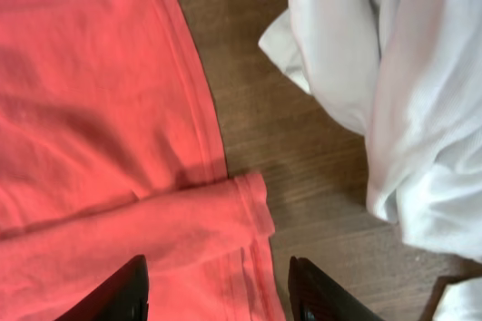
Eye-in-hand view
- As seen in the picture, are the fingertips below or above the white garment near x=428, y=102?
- below
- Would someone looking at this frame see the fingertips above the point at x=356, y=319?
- yes
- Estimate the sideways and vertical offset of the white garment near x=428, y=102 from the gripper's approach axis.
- right by 2.6 in, up by 1.9 in
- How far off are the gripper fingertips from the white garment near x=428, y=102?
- 3.3 in
